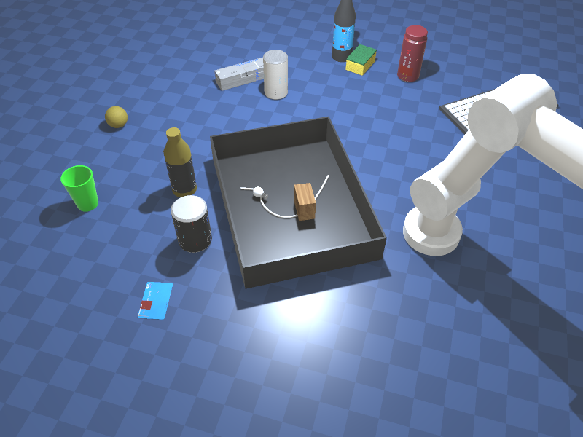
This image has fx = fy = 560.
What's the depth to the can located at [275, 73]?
roughly 4.9 ft

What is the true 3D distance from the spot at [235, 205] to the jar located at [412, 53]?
roughly 2.2 ft

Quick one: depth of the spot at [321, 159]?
roughly 4.6 ft

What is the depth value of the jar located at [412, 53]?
roughly 5.0 ft

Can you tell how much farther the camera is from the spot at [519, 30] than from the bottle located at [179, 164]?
roughly 1.8 ft

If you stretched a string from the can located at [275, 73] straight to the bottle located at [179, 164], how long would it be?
roughly 1.4 ft

